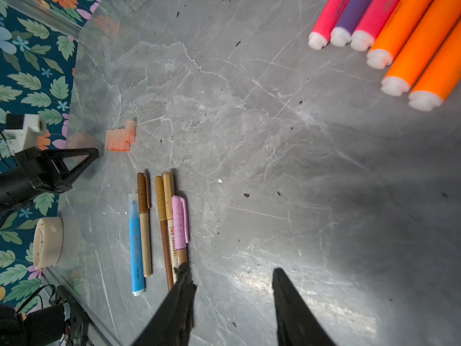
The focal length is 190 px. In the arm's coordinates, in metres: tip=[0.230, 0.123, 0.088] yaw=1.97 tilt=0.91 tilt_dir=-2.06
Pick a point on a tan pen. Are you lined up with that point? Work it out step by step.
Tan pen: at (144, 196)
Where the gripper would land if lowered straight down: (291, 252)
Offset right in the image ≈ -0.212 m
Offset up in the image ≈ 0.048 m
Image right, in the arm's axes = (cos(yaw), sin(yaw)) = (cos(1.97), sin(1.97)) = (-0.389, 0.921)
Image up, in the arm's axes = (-sin(yaw), cos(yaw)) = (-0.921, -0.389)
Move = offset right · image right + offset up · image up = -0.212 · (-0.389, 0.921) + 0.048 · (-0.921, -0.389) = (0.038, -0.214) m
Goal = tip + move = (0.230, 0.123) + (0.038, -0.214) = (0.268, -0.091) m
Distance to move = √(0.038² + (-0.214)²) = 0.217 m
Lined up (within 0.02 m)? 0.217 ≥ 0.02, so no
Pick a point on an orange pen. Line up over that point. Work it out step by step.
Orange pen: at (443, 13)
Where the gripper would land if lowered straight down: (291, 252)
Offset right in the image ≈ 0.100 m
Offset up in the image ≈ 0.131 m
Image right, in the arm's axes = (cos(yaw), sin(yaw)) = (cos(1.97), sin(1.97)) = (-0.389, 0.921)
Image up, in the arm's axes = (-sin(yaw), cos(yaw)) = (-0.921, -0.389)
Move = offset right · image right + offset up · image up = 0.100 · (-0.389, 0.921) + 0.131 · (-0.921, -0.389) = (-0.160, 0.041) m
Goal = tip + move = (0.230, 0.123) + (-0.160, 0.041) = (0.070, 0.164) m
Distance to move = √((-0.160)² + 0.041²) = 0.165 m
Lined up already (within 0.02 m)? 0.165 ≥ 0.02, so no
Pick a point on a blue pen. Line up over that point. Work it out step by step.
Blue pen: at (138, 281)
Where the gripper would land if lowered straight down: (291, 252)
Offset right in the image ≈ -0.214 m
Offset up in the image ≈ -0.062 m
Image right, in the arm's axes = (cos(yaw), sin(yaw)) = (cos(1.97), sin(1.97)) = (-0.389, 0.921)
Image up, in the arm's axes = (-sin(yaw), cos(yaw)) = (-0.921, -0.389)
Move = offset right · image right + offset up · image up = -0.214 · (-0.389, 0.921) + (-0.062) · (-0.921, -0.389) = (0.140, -0.173) m
Goal = tip + move = (0.230, 0.123) + (0.140, -0.173) = (0.370, -0.050) m
Distance to move = √(0.140² + (-0.173)²) = 0.223 m
Lined up already (within 0.02 m)? 0.223 ≥ 0.02, so no
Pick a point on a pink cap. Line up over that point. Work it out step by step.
Pink cap: at (178, 201)
Where the gripper would land if lowered straight down: (291, 252)
Offset right in the image ≈ -0.132 m
Offset up in the image ≈ 0.040 m
Image right, in the arm's axes = (cos(yaw), sin(yaw)) = (cos(1.97), sin(1.97)) = (-0.389, 0.921)
Image up, in the arm's axes = (-sin(yaw), cos(yaw)) = (-0.921, -0.389)
Move = offset right · image right + offset up · image up = -0.132 · (-0.389, 0.921) + 0.040 · (-0.921, -0.389) = (0.015, -0.137) m
Goal = tip + move = (0.230, 0.123) + (0.015, -0.137) = (0.245, -0.014) m
Distance to move = √(0.015² + (-0.137)²) = 0.138 m
Lined up already (within 0.02 m)? 0.138 ≥ 0.02, so no
